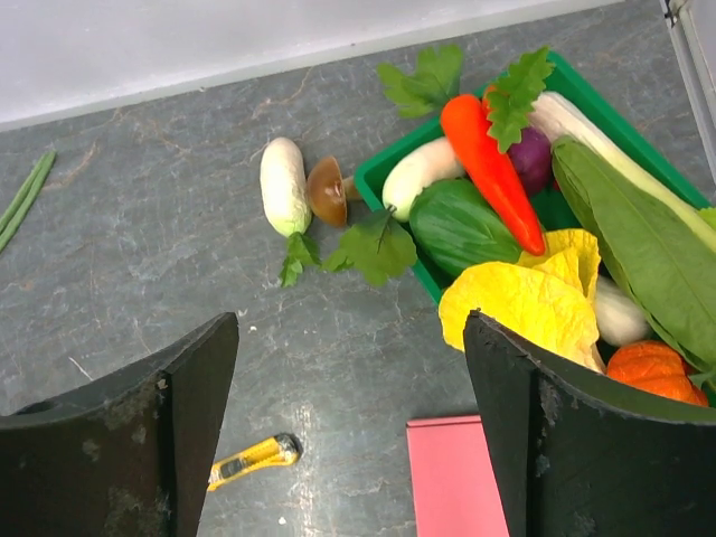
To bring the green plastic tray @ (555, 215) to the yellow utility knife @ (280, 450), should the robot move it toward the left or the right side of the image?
Left.
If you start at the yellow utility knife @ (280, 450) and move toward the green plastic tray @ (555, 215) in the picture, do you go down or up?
Up.
